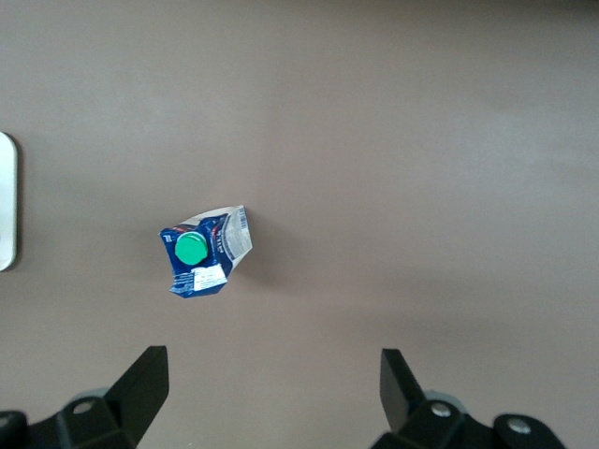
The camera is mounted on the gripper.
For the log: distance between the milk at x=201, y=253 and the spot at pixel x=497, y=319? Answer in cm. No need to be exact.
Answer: Approximately 50 cm
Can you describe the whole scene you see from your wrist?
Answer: I'm looking down at a plain grey-beige surface with a small blue and white carton with a green cap on it. Two black gripper fingers reach in from the bottom of the view, with nothing between them. Part of a pale, rounded object shows at the left edge.
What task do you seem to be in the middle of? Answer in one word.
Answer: Grasping
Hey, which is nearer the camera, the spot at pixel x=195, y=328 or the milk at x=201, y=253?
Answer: The milk at x=201, y=253
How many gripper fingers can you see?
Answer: I can see two gripper fingers.
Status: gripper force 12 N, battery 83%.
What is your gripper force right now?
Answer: My gripper force is 12 N.
